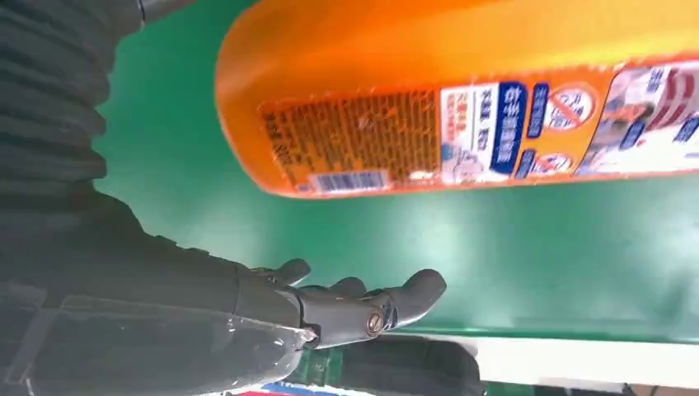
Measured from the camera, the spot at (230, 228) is 367 mm away.
